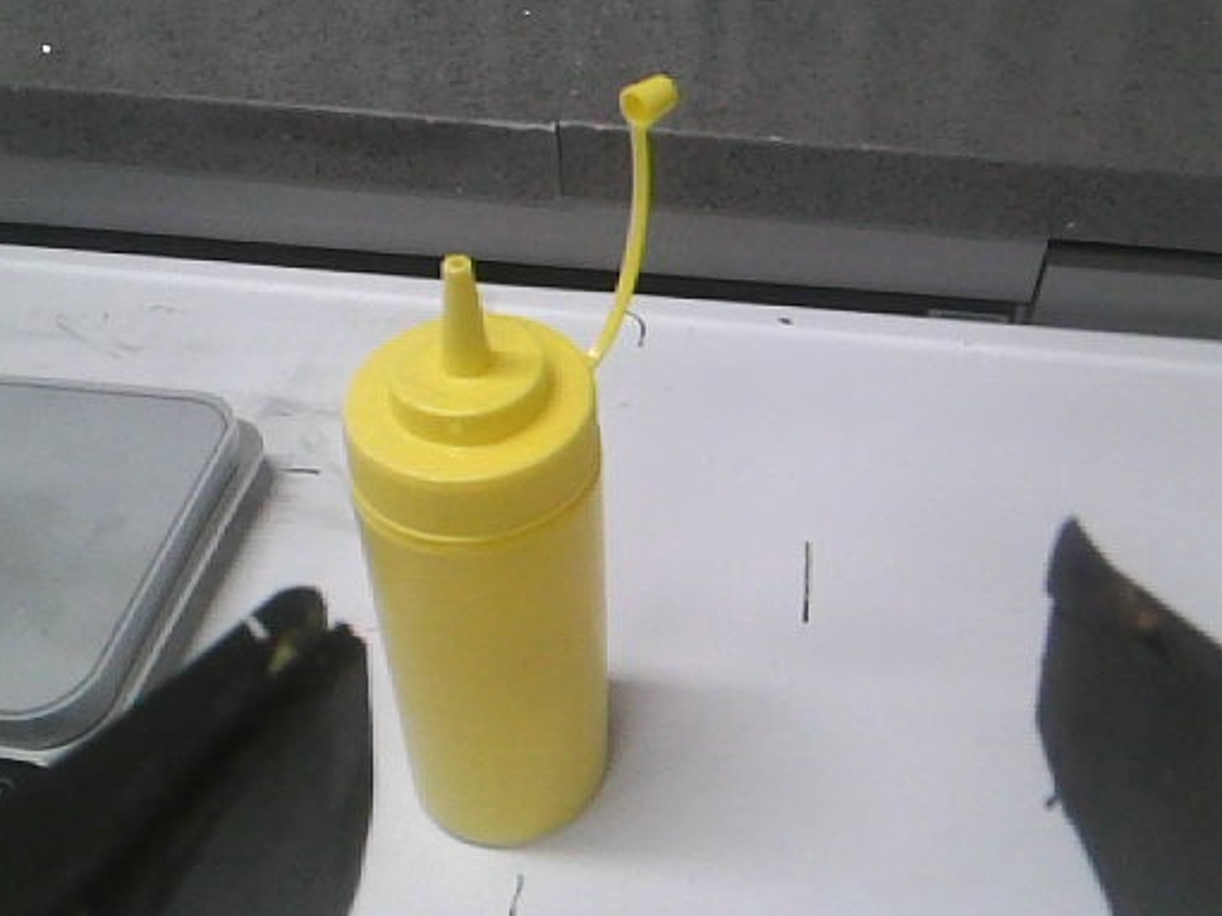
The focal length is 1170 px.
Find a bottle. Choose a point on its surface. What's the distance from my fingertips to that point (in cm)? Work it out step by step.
Where the fingertips would meet: at (702, 664), depth ~ 11.7 cm
Bottle: at (474, 410), depth ~ 26.4 cm
Forward = object depth - fingertip depth = 26.4 - 11.7 = 14.7 cm
Right of the fingertips ~ -4.7 cm
Down from the fingertips ~ -1.6 cm
Total distance = sqrt(forward**2 + right**2 + down**2) = sqrt(14.7**2 + (-4.7)**2 + (-1.6)**2) = 15.5 cm
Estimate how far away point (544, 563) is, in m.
0.284
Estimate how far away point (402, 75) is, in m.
0.541
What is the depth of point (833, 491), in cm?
47.6
